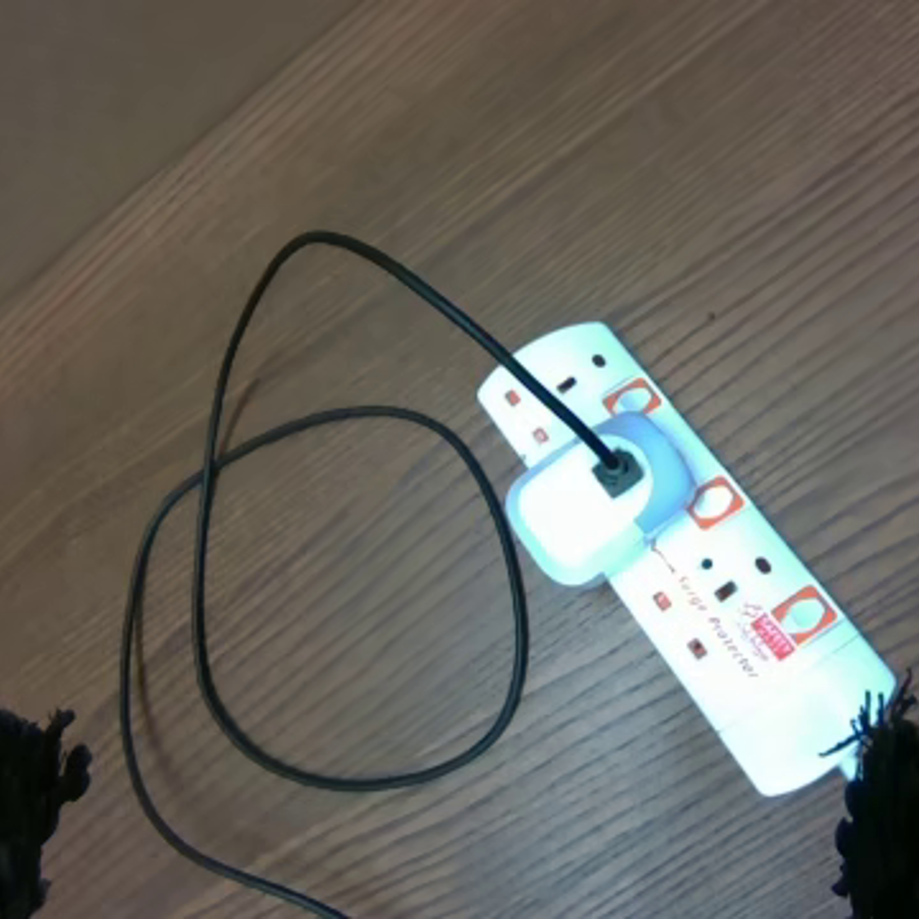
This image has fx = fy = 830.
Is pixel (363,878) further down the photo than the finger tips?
yep
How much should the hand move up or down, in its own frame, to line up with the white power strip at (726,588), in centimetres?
down: 10.8 cm
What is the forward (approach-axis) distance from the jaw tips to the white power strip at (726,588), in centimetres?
around 19.7 cm
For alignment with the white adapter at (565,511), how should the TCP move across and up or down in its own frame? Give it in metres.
right: 0.038 m / down: 0.079 m
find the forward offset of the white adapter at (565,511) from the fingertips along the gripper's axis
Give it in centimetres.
around 20.7 cm
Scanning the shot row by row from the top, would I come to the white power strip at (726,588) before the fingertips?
yep
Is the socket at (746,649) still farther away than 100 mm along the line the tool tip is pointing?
yep
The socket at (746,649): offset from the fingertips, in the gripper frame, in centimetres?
right: 10.6 cm / down: 12.5 cm / forward: 18.2 cm
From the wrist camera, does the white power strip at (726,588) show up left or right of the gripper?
right
